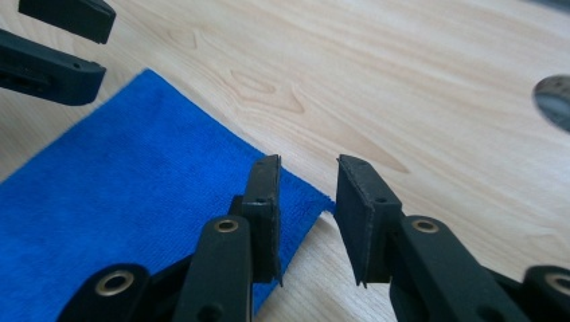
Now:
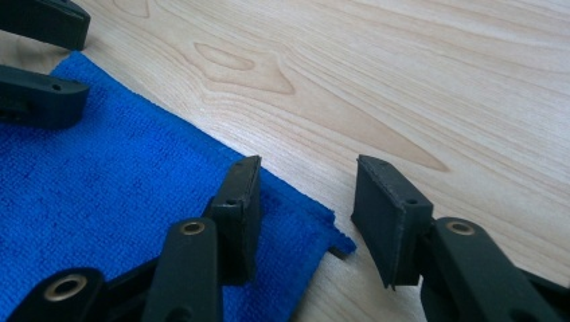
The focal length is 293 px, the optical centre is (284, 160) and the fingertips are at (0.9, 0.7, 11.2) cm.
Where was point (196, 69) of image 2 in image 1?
[232, 89]
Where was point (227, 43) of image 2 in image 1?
[255, 72]
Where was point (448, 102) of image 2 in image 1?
[413, 125]
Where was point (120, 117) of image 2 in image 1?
[173, 113]
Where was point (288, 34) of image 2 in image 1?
[301, 69]
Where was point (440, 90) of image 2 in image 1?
[408, 117]
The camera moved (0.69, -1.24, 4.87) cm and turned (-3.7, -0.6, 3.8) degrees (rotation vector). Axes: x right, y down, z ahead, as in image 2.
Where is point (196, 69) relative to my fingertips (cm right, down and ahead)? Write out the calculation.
Same point in image 1: (232, 89)
Lens distortion: small
Corrected for the turn = (232, 89) rotated by (3.7, 0.6, -3.8) degrees = (229, 72)
Disparity in x = 229 - 196 = 33 px
Pixels from centre = 229 - 284 = -55 px
Depth = (focal length * move right - pixels from centre * move ahead) / disparity = (293 * 0.69 - (-55) * 4.87) / 33 = (202.17 - (-267.85)) / 33 = 470.02 / 33 = 14.2 cm
Right of the camera = (x - centre x) * depth / focal length = (196 - 284) * 14.2 / 293 = -4.3 cm
Down from the camera = (y - centre y) * depth / focal length = (69 - 160) * 14.2 / 293 = -4.4 cm
From the fingertips = (right, down, depth) - fingertips = (-4.3, -4.4, 14.2) - (0.9, 0.7, 11.2) = (-5.2, -5.1, 3.0) cm
Between the fingers? no
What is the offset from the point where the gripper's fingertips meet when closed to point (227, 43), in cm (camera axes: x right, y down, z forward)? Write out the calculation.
Same point in image 1: (255, 72)
Lens distortion: small
Corrected for the turn = (255, 72) rotated by (3.7, 0.6, -3.8) degrees = (251, 53)
Disparity in x = 251 - 227 = 24 px
Pixels from centre = 251 - 284 = -33 px
Depth = (focal length * move right - pixels from centre * move ahead) / disparity = (293 * 0.69 - (-33) * 4.87) / 24 = (202.17 - (-160.71)) / 24 = 362.88 / 24 = 15.1 cm
Right of the camera = (x - centre x) * depth / focal length = (227 - 284) * 15.1 / 293 = -2.9 cm
Down from the camera = (y - centre y) * depth / focal length = (43 - 160) * 15.1 / 293 = -6.0 cm
From the fingertips = (right, down, depth) - fingertips = (-2.9, -6.0, 15.1) - (0.9, 0.7, 11.2) = (-3.8, -6.7, 3.9) cm
Between the fingers? no
